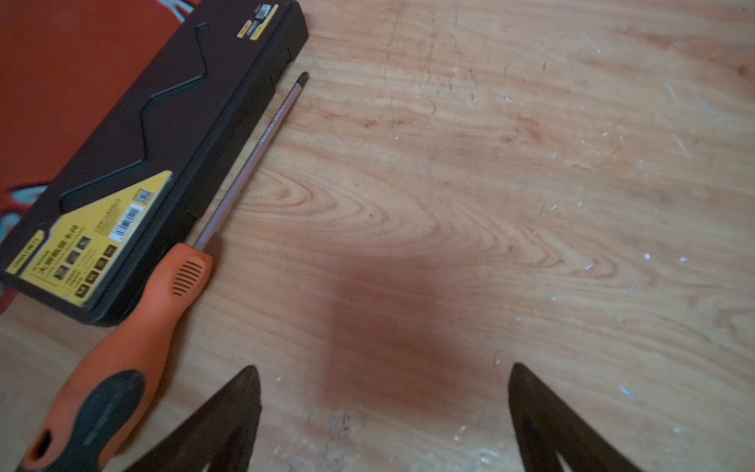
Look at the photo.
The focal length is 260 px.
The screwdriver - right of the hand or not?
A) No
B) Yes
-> A) No
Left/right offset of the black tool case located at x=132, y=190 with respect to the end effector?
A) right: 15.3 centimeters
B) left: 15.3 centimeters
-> B) left: 15.3 centimeters
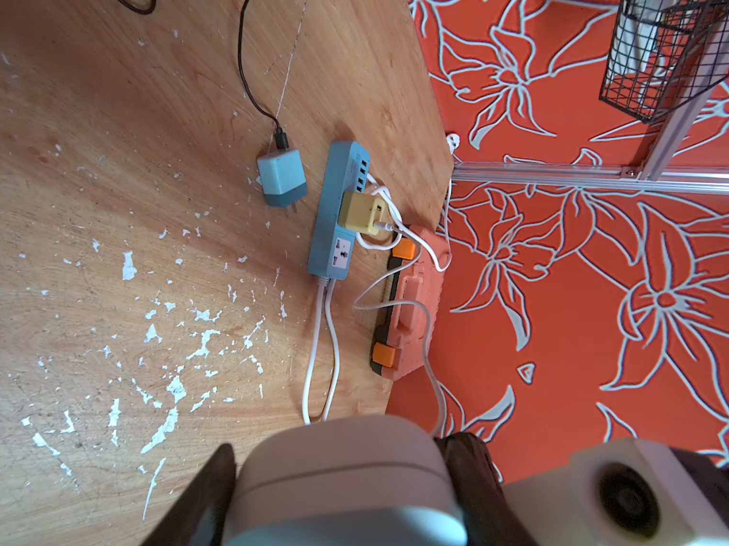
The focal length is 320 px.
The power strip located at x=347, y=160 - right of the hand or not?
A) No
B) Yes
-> B) Yes
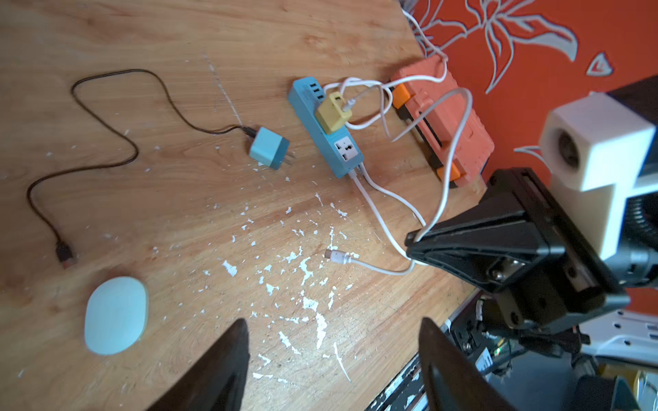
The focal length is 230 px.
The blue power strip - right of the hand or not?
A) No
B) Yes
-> B) Yes
